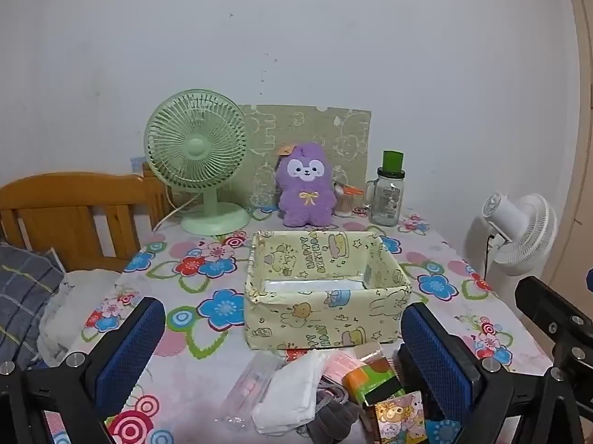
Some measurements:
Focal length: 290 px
**Question:** Would the gripper need to open less wide for the fuzzy purple plush toy than for the white cloth at column 287, row 405?
**Answer:** no

**Question:** If a robot asked for the rightmost of the round green fan and the fuzzy purple plush toy picked the round green fan, did it make a mistake?
**Answer:** yes

**Question:** If the round green fan and the fuzzy purple plush toy swapped places, which way would the fuzzy purple plush toy have to move across the image, left or right?
**Answer:** left

